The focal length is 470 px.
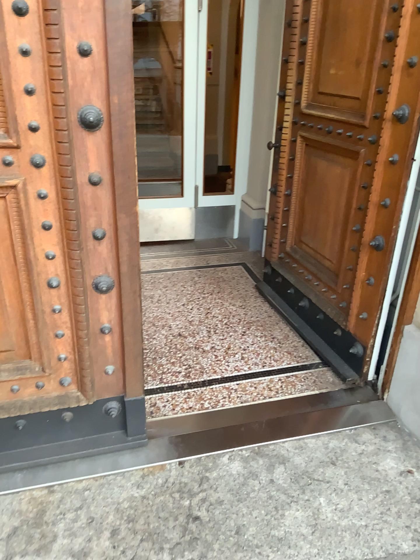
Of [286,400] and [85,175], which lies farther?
[286,400]

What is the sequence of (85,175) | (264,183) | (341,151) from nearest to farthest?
(85,175)
(341,151)
(264,183)

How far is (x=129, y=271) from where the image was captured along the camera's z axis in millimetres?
1680

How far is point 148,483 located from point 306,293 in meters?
1.46

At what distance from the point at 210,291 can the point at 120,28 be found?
2.20 m

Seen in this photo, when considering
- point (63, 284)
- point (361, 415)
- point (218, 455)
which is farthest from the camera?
point (361, 415)

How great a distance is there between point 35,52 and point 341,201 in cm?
160

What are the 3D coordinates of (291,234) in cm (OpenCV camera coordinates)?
(52, -25, 296)

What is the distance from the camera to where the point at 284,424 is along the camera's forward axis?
7.01ft

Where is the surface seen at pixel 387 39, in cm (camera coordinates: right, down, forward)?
(75, -99, 196)

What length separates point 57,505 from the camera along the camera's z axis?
1.73m

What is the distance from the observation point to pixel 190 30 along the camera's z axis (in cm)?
353

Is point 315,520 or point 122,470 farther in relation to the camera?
point 122,470

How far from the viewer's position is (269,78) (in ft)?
12.6

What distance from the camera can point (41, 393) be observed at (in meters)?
1.79

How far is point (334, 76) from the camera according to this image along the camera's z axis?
2359 millimetres

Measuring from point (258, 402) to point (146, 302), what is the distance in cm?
120

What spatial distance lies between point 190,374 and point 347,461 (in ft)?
2.94

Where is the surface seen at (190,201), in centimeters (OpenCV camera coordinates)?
(-16, -62, 401)

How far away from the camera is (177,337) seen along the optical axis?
9.20 feet

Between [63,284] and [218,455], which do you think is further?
[218,455]

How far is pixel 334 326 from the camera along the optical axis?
8.40 ft

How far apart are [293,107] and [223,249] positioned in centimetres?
157
